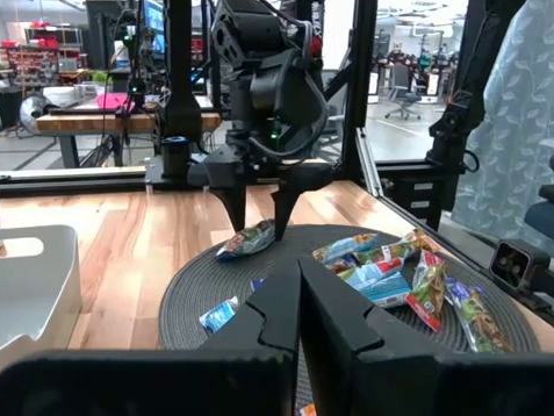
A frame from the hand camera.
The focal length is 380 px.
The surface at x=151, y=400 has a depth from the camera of 3.5 cm.
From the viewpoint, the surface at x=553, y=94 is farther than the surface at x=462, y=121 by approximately 134.5 cm.
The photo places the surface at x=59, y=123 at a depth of 170.0 cm.
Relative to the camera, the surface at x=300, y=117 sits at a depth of 41.0 cm.
